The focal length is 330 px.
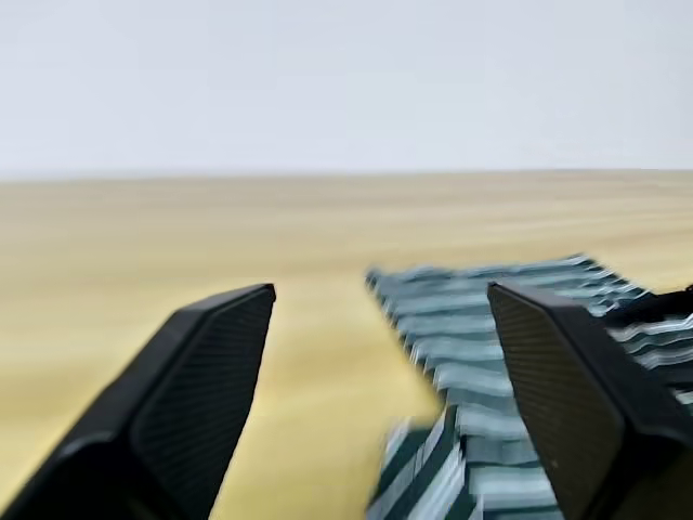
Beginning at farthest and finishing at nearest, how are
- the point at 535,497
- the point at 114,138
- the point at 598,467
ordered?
the point at 114,138 > the point at 535,497 > the point at 598,467

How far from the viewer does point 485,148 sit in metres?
0.732

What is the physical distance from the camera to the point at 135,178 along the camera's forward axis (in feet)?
1.910

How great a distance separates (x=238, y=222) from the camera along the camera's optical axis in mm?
460

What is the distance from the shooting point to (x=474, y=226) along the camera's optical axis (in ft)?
1.627

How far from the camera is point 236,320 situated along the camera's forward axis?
0.246 feet

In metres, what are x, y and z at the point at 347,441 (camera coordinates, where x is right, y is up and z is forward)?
(-0.004, -0.093, 0.187)

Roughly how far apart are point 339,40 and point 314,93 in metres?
0.090

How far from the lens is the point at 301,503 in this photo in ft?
0.512

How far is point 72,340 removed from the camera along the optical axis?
9.41 inches

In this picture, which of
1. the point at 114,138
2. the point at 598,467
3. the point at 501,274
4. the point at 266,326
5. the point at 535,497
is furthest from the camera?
the point at 114,138

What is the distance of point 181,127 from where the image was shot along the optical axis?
540 millimetres

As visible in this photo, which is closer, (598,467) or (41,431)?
(598,467)

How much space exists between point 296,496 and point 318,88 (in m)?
0.614

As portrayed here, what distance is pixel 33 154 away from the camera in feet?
1.633

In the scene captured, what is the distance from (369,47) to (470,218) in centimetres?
34.5

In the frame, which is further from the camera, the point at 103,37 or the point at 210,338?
the point at 103,37

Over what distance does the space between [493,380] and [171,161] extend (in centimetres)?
59.1

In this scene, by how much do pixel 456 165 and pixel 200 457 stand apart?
0.771 metres

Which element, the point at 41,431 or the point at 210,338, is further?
the point at 41,431

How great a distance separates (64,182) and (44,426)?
55.0 cm

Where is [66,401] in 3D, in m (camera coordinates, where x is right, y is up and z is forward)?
(-0.170, -0.073, 0.193)

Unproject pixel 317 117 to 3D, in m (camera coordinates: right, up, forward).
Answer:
(-0.068, 0.296, 0.605)
